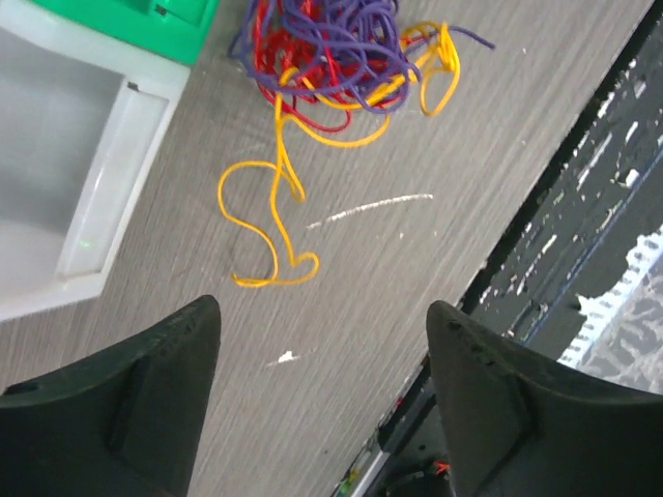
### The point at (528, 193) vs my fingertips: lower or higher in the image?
higher

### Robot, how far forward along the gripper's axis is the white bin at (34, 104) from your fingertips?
4.0 inches

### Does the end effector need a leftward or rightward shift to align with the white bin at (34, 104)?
left

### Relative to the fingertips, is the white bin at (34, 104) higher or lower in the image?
higher

